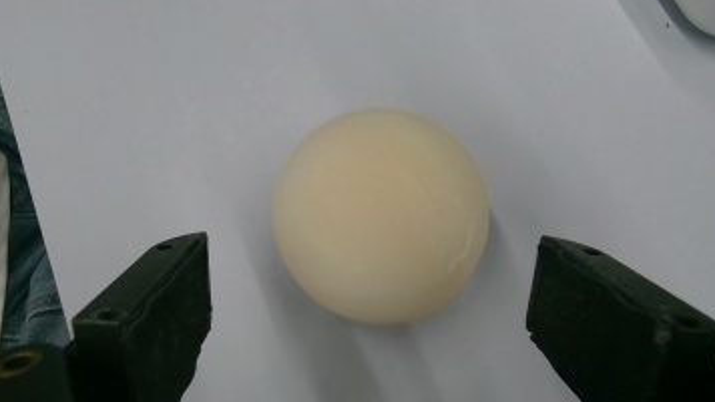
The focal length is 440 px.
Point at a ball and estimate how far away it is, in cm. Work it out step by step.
Pixel: (382, 208)
Edges: (274, 216), (487, 216)
Size in the image = 487 - 274 = 213 px
Physical size: about 6.3 cm
Distance = focal length * physical size / size in the image = 440 * 6.3 / 213 = 13.0 cm
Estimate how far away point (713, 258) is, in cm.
15.4
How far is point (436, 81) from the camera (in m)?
0.17
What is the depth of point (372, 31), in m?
0.18
